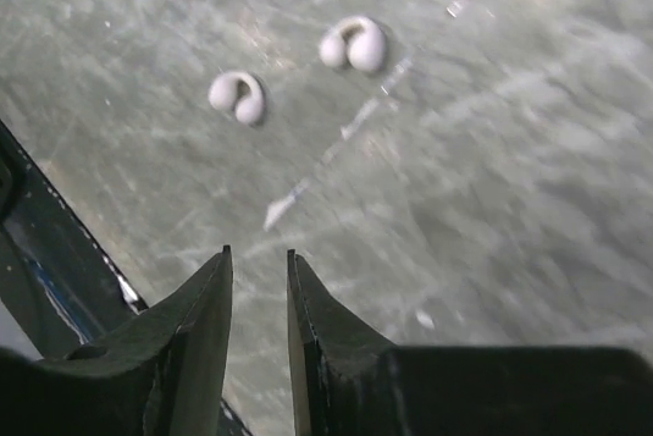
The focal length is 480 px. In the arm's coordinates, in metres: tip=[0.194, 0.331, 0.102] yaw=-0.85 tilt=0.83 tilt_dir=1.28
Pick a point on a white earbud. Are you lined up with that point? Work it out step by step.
White earbud: pixel (357, 39)
Spot straight below the gripper: (360, 212)
Error right in the image ≈ 0.000 m
Error up in the image ≈ 0.076 m
Image right, in the arm's axes = (cos(yaw), sin(yaw)) = (cos(-0.85), sin(-0.85)) = (0.660, -0.751)
Image up, in the arm's axes = (-sin(yaw), cos(yaw)) = (0.751, 0.660)
Move = error right · image right + error up · image up = 0.000 · (0.660, -0.751) + 0.076 · (0.751, 0.660) = (0.057, 0.050) m
Goal = tip + move = (0.194, 0.331) + (0.057, 0.050) = (0.251, 0.381) m
Length of the move = √(0.057² + 0.050²) = 0.076 m
Lined up (within 0.02 m)? 0.076 ≥ 0.02, so no
